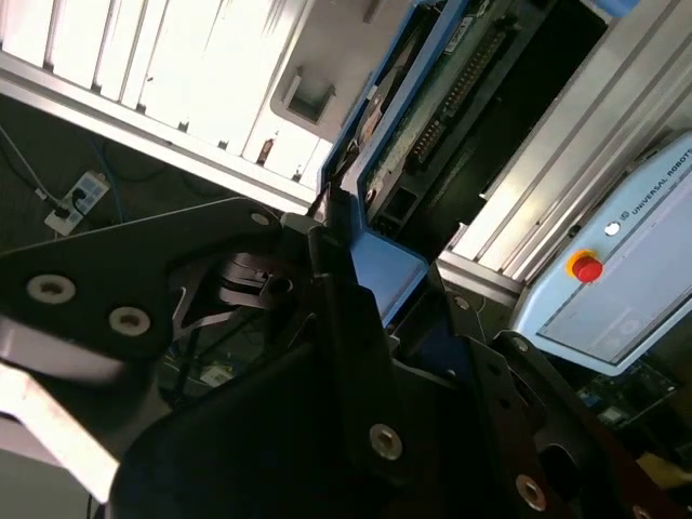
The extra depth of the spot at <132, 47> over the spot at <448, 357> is 0.262 metres.
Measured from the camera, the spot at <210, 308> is 0.106 metres away.
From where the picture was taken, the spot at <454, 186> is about 0.124 metres away.
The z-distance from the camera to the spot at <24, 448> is 0.072 metres.
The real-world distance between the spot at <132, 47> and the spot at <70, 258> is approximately 0.377 metres.
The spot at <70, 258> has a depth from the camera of 0.073 metres.
